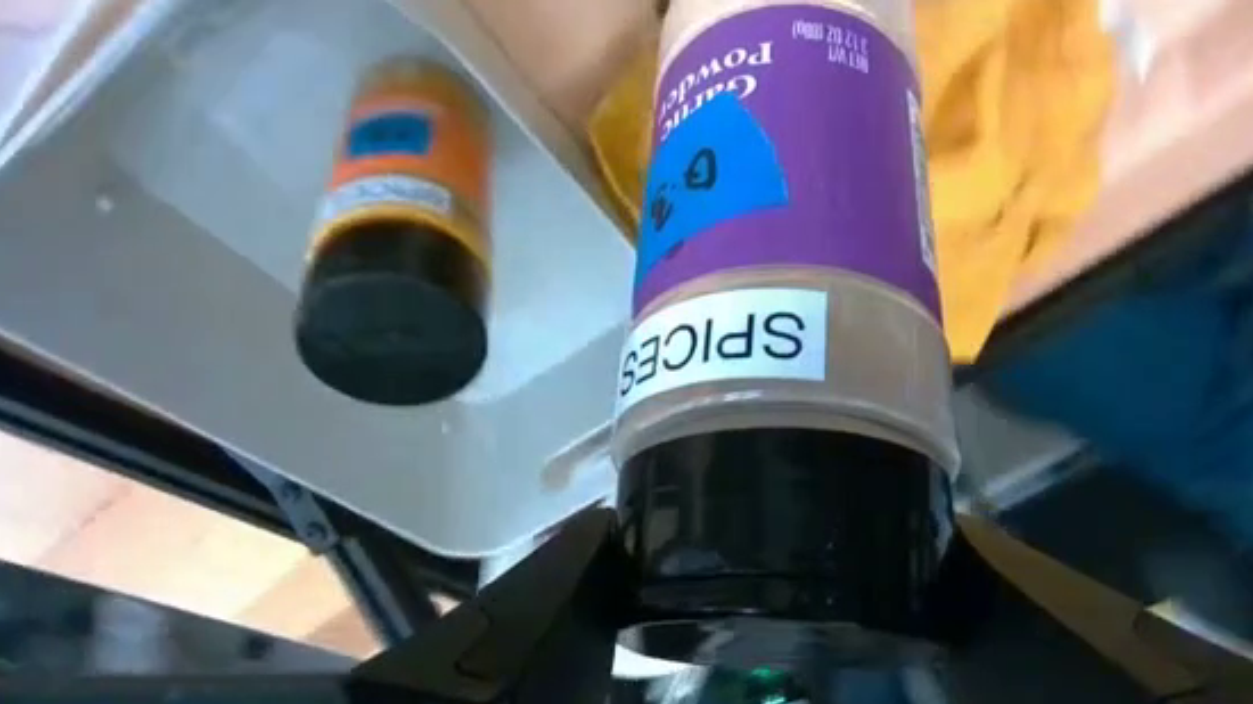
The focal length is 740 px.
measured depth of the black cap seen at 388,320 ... 174 mm.
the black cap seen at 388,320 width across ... 42 mm.
